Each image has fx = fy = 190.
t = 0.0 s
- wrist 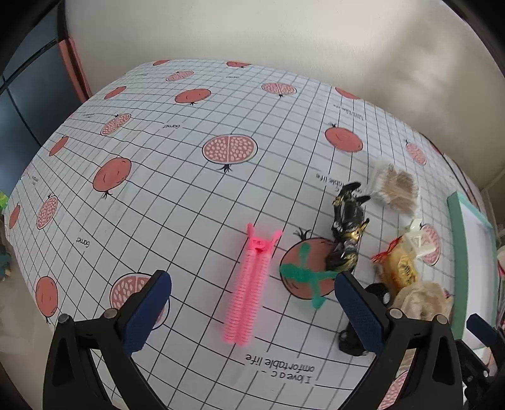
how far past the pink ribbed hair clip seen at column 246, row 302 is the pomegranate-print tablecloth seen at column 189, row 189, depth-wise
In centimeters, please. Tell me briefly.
Just about 6.2 cm.
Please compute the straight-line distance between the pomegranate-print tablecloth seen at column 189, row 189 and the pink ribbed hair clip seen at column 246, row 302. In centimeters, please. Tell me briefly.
Roughly 13.1 cm.
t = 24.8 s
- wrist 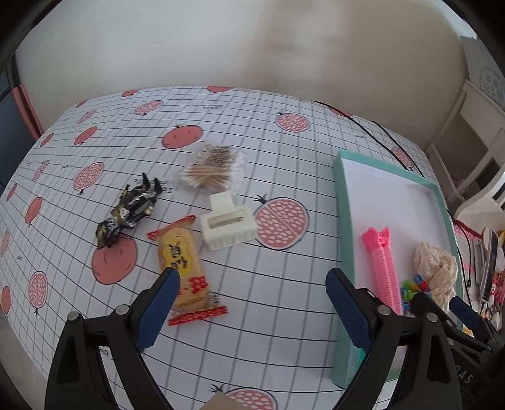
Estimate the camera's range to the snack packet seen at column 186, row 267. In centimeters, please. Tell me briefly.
I'd say 15.1 cm.
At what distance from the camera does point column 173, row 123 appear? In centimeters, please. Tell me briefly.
That's 29.7 cm.
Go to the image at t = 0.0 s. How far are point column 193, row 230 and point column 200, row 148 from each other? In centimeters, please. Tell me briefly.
11.0 cm
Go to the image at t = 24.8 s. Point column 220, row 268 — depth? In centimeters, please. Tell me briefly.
Roughly 18.1 cm.
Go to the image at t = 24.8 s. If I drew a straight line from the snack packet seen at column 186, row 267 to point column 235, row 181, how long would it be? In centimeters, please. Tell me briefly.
Best guess: 10.5 cm.
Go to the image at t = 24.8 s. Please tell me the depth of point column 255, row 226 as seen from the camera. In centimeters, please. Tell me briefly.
Maybe 17.2 cm.
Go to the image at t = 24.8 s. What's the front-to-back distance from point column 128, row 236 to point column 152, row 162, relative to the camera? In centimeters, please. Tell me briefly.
Roughly 6.0 cm farther from the camera.
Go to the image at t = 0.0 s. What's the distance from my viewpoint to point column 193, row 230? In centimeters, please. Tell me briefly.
It's roughly 18.1 cm from the lens.
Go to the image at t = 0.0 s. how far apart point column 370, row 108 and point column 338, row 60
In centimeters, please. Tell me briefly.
Straight line: 19.7 cm.
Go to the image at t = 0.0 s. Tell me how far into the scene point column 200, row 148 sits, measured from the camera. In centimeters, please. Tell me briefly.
About 22.9 cm from the camera.
